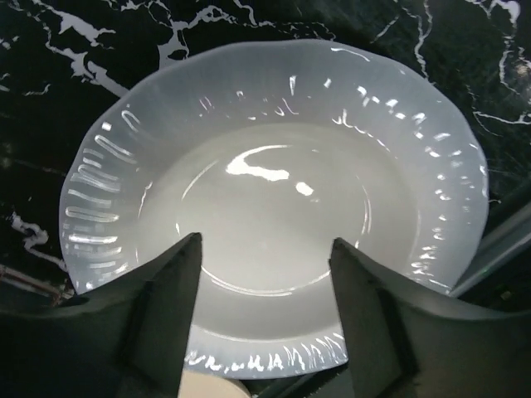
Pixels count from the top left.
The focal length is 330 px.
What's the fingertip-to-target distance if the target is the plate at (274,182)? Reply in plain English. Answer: Distance from the claw tips to the plate at (274,182) is estimated at 0.040 meters.
